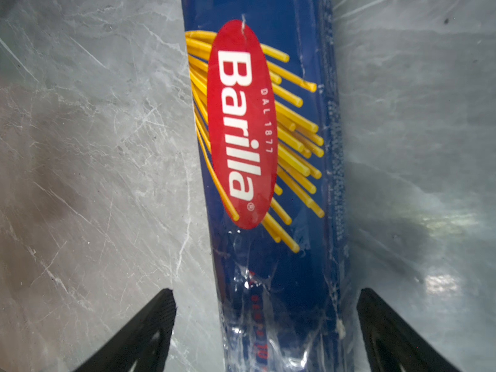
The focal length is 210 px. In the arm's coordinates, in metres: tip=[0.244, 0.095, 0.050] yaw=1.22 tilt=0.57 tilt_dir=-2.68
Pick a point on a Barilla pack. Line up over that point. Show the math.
Barilla pack: pixel (261, 55)
Where the gripper would land: (266, 299)
Gap right in the picture ≈ -0.003 m
Gap up in the picture ≈ 0.099 m
Picture right, in the arm's axes = (cos(yaw), sin(yaw)) = (cos(1.22), sin(1.22)) = (0.344, 0.939)
Picture up, in the arm's axes = (-sin(yaw), cos(yaw)) = (-0.939, 0.344)
Move = gap right × picture right + gap up × picture up = -0.003 × (0.344, 0.939) + 0.099 × (-0.939, 0.344) = (-0.094, 0.031) m
Goal = tip + move = (0.244, 0.095) + (-0.094, 0.031) = (0.150, 0.126) m
Distance to move = √((-0.094)² + 0.031²) = 0.099 m
Lined up before the move (within 0.02 m)? 0.099 ≥ 0.02, so no
